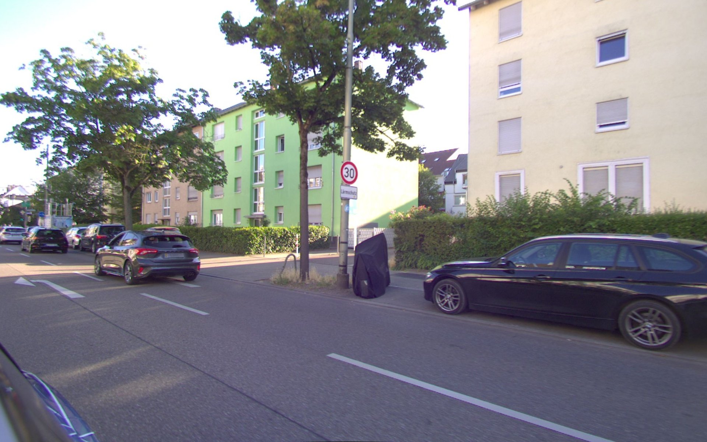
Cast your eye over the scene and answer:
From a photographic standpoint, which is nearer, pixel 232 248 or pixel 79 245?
pixel 232 248

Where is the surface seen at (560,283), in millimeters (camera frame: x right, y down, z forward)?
(3095, 895, 5357)

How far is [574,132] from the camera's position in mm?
15656

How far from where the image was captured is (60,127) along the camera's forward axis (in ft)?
67.2

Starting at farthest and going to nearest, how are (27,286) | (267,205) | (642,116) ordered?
(267,205)
(642,116)
(27,286)

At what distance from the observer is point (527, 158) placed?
16879mm

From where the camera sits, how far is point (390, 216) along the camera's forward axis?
2433 cm

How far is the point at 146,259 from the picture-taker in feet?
28.8

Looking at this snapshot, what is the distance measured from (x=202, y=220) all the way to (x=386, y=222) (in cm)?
1951

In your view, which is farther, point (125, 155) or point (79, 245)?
point (79, 245)

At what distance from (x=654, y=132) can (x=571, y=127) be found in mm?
2796

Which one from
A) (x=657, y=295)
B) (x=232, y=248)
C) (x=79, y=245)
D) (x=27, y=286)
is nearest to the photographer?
(x=657, y=295)

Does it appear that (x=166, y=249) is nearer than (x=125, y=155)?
Yes

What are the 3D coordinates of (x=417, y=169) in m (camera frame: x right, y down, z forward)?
(5.90, -4.12, 31.39)

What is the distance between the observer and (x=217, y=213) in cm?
3569

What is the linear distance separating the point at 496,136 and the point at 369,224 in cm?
1115

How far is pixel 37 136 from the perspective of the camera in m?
18.9

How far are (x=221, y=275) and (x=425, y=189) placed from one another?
135 ft

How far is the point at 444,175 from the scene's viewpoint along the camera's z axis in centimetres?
6326

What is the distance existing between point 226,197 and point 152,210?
17.7 m

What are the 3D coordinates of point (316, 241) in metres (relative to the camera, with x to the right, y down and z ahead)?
(-1.98, 1.32, 22.65)

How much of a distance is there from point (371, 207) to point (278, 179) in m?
8.06

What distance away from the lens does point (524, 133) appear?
1697 centimetres
